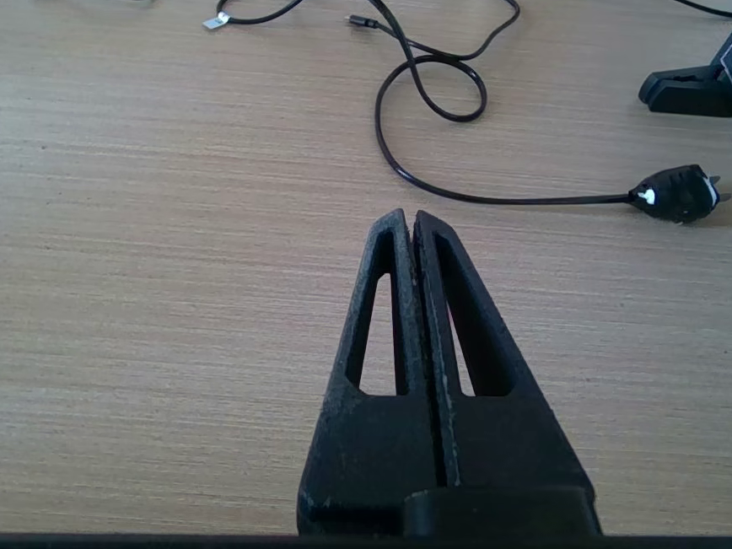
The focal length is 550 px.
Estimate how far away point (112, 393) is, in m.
0.232
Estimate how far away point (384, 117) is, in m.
0.337
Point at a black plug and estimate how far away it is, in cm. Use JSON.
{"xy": [675, 196], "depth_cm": 28.7}
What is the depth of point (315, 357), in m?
0.245
